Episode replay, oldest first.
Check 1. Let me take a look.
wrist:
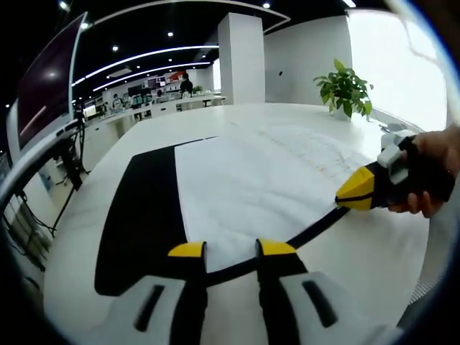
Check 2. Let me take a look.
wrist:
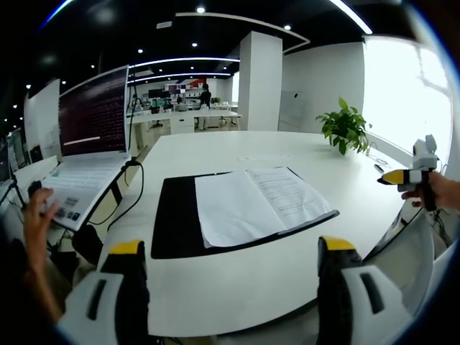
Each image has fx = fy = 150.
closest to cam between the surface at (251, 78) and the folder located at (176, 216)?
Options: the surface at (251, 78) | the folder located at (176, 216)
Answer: the folder located at (176, 216)
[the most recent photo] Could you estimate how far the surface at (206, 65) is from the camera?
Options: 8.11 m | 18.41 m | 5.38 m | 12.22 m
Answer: 5.38 m
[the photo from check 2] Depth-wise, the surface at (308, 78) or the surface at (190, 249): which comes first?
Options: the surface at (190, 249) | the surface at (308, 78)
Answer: the surface at (190, 249)
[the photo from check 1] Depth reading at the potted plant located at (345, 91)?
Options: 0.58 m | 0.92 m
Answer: 0.58 m
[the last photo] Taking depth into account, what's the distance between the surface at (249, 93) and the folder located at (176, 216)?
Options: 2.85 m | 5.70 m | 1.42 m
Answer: 2.85 m
